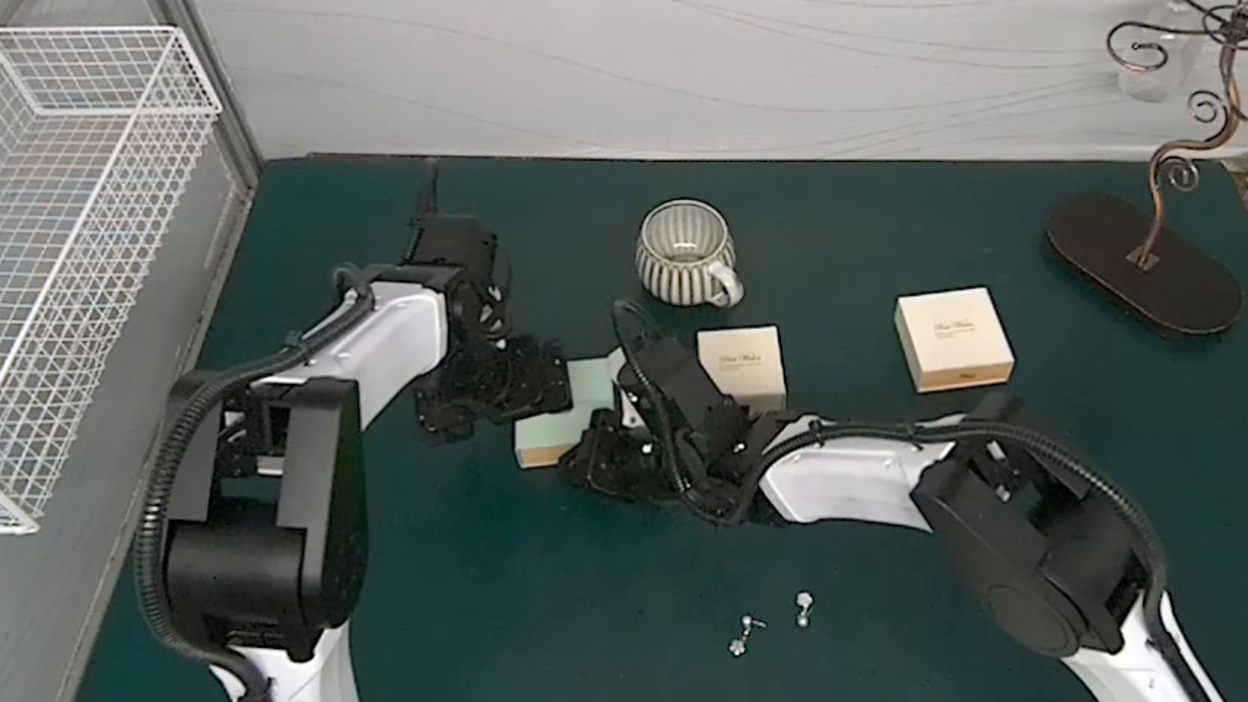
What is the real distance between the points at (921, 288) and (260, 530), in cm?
64.8
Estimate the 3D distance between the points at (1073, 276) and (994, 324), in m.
0.146
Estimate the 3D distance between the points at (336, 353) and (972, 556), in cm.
36.9
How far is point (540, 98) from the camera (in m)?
1.237
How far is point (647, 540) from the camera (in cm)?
93.4
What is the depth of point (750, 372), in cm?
99.9
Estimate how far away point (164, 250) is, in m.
0.739
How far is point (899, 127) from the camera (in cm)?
120.9
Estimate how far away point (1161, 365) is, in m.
1.082
